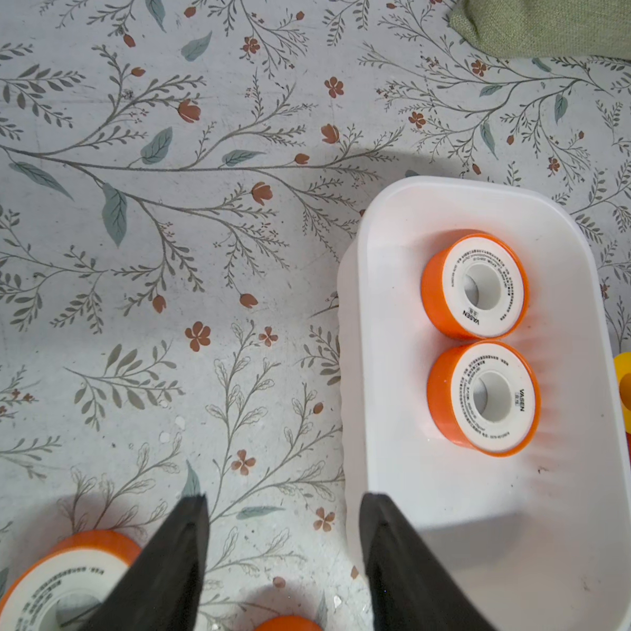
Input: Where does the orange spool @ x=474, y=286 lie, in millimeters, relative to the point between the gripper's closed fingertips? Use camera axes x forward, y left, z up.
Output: (160, -129, 68)
